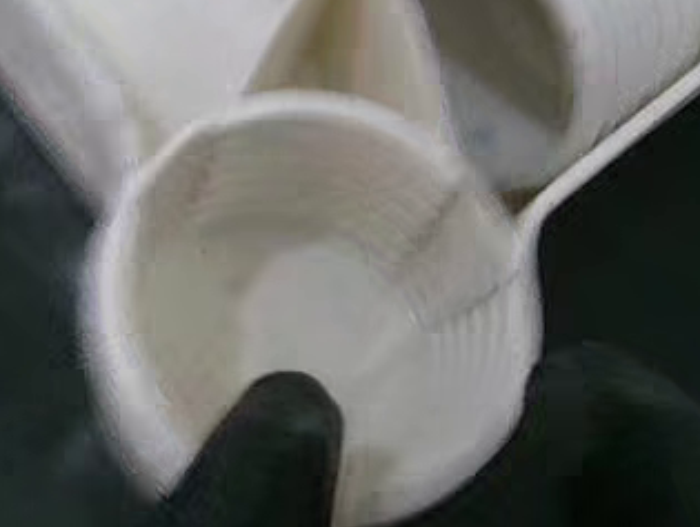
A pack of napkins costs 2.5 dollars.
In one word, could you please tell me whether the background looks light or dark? Dark
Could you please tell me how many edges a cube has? Twelve edges
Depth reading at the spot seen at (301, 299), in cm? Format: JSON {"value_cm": 14.7}
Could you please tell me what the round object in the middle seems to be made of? It seems to be made of paper or thin plastic.
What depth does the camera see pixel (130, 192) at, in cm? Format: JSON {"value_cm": 12.2}
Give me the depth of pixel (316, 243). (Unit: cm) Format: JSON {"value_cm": 14.9}
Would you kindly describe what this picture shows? It shows a blurry close-up of a white, round, cup-like object with a ridged inside, with other white pieces behind it and a black fingertip-like shape in front.
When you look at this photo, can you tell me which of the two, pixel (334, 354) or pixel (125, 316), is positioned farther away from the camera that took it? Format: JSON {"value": "pixel (334, 354)"}
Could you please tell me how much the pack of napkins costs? The pack of napkins costs 2.5 dollars.
